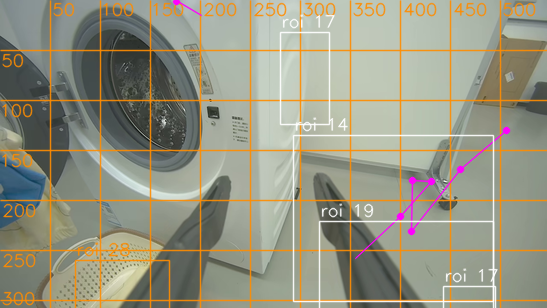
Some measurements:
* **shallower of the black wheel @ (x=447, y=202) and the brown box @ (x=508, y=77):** black wheel
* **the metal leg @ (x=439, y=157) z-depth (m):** 0.91
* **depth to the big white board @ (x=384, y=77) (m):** 0.82
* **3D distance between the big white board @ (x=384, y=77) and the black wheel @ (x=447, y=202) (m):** 0.54
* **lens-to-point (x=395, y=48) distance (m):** 0.76
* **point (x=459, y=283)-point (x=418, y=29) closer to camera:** point (x=459, y=283)
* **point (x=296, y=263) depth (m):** 0.63
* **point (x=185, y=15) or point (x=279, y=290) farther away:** point (x=279, y=290)
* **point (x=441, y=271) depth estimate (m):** 0.60
